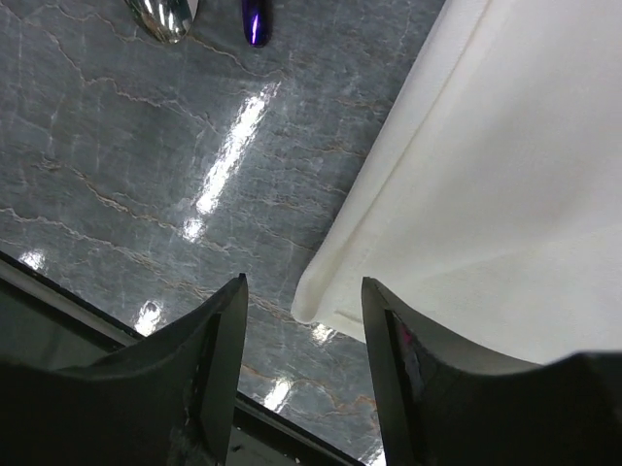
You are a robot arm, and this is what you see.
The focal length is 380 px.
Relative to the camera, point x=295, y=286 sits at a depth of 20.3 centimeters.
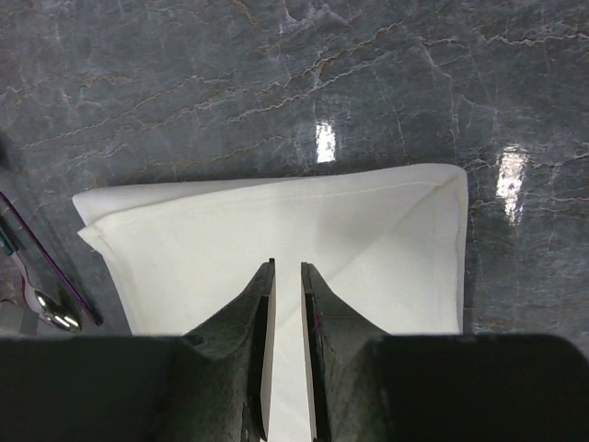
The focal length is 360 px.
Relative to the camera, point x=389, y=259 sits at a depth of 19.3 centimeters.
